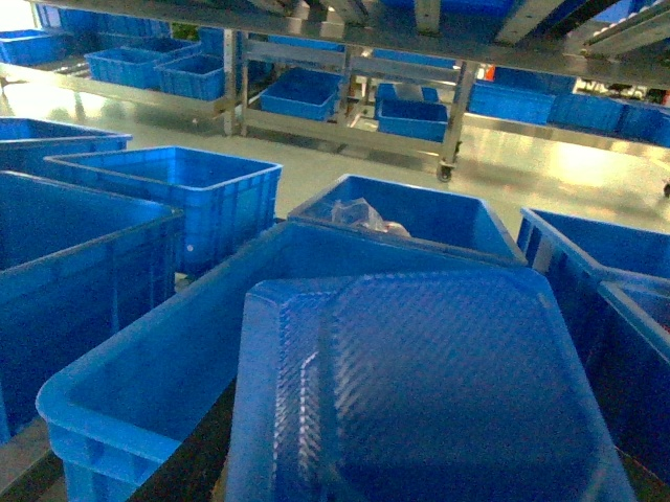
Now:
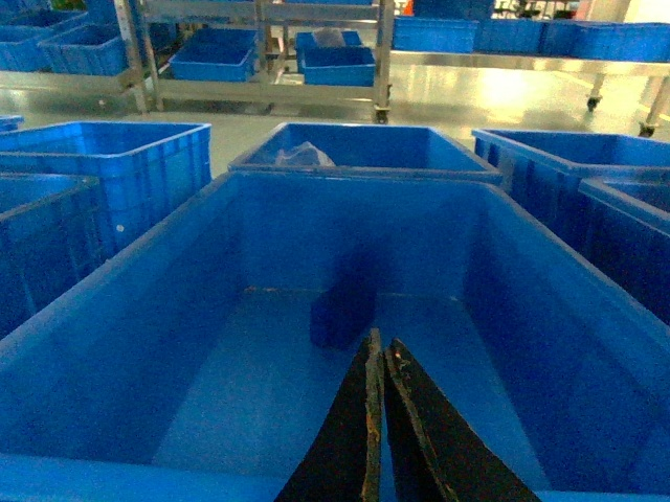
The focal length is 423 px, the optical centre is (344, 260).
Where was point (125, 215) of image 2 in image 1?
[196, 238]
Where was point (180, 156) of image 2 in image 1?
[251, 192]
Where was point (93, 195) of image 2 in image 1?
[177, 222]
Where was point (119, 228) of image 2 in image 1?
[189, 248]
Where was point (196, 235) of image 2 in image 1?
[250, 274]
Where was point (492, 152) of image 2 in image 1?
[535, 234]
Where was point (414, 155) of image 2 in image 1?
[459, 223]
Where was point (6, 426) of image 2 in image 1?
[102, 399]
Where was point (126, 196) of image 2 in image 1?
[201, 222]
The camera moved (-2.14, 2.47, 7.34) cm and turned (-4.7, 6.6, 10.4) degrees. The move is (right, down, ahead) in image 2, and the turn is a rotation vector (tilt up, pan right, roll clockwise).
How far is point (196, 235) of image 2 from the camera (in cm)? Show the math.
Same point in image 1: (250, 274)
Lens distortion: small
Corrected for the turn = (250, 274) rotated by (4.7, -6.6, -10.4) degrees = (199, 261)
Parallax in y = 261 - 235 = 26 px
Pixels from centre = 261 - 260 = 1 px
Depth = (focal length · move down - pixels from centre · move ahead) / parallax = (423 · 2.47 - 1 · 7.34) / 26 = (1044.81 - 7.34) / 26 = 1037.47 / 26 = 39.9 cm
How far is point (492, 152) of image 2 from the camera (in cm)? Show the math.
Same point in image 1: (535, 234)
Lens distortion: small
Corrected for the turn = (535, 234) rotated by (4.7, -6.6, -10.4) degrees = (470, 172)
Parallax in x = 470 - 492 = -22 px
Pixels from centre = 470 - 344 = 126 px
Depth = (focal length · move right - pixels from centre · move ahead) / parallax = (423 · (-2.14) - 126 · 7.34) / (-22) = (-905.22 - 924.84) / (-22) = -1830.06 / (-22) = 83.2 cm
